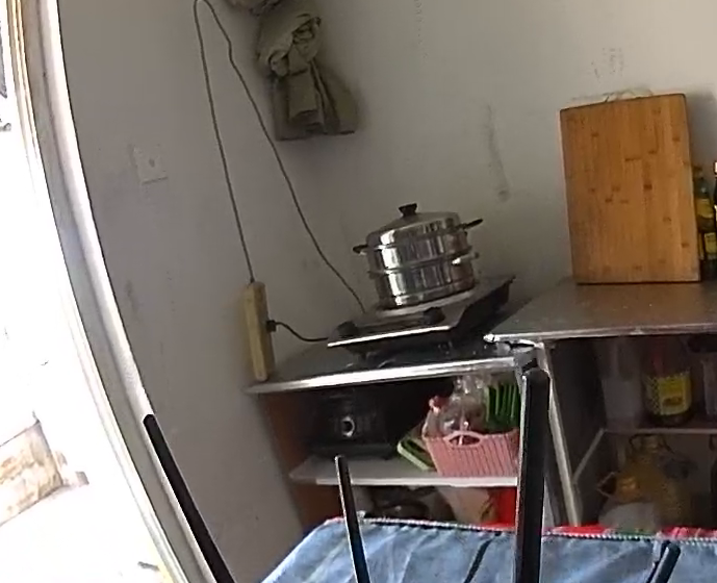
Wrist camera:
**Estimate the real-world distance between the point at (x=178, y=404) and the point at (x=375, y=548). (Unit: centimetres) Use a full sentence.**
Measured in 3D, the distance from the point at (x=178, y=404) to the point at (x=375, y=548) is 93 cm.

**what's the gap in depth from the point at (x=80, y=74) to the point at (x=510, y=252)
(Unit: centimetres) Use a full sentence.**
The range offset of the point at (x=510, y=252) beyond the point at (x=80, y=74) is 34 cm.

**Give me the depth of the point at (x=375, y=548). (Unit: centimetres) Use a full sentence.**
The point at (x=375, y=548) is at a depth of 59 cm.

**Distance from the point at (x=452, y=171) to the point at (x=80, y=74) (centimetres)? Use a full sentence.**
Between the point at (x=80, y=74) and the point at (x=452, y=171), the distance is 97 cm.

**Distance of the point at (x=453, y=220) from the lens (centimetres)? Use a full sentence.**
From the viewpoint of this photo, the point at (x=453, y=220) is 144 cm away.

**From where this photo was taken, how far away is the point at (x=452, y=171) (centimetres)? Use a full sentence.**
The point at (x=452, y=171) appears at a camera distance of 168 cm.

